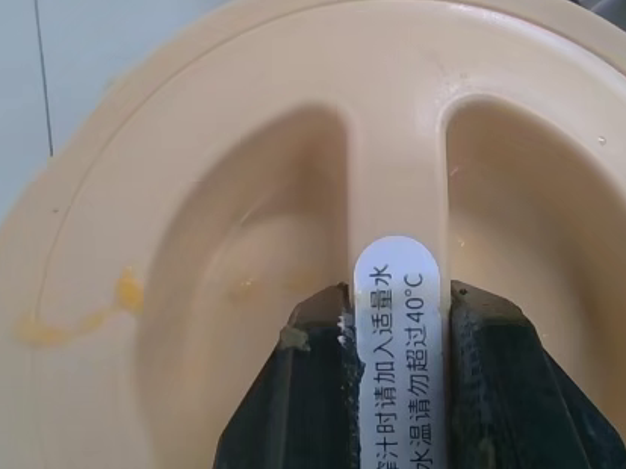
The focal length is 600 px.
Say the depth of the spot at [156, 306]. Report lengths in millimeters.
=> ~105mm.
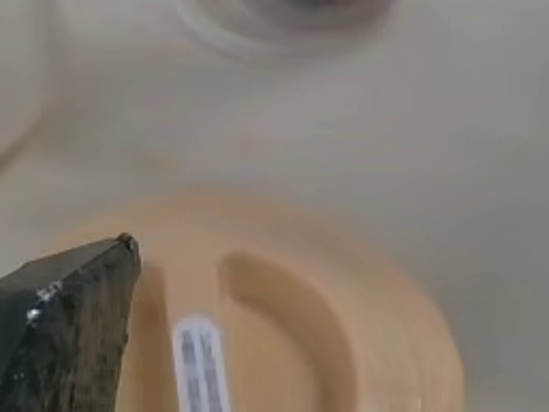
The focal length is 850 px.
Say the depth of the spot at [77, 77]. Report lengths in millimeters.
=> ~319mm.
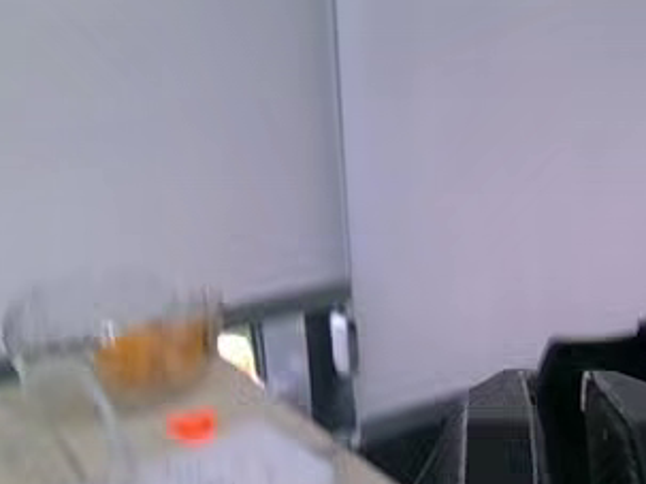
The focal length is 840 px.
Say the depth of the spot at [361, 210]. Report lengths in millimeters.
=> ~936mm.
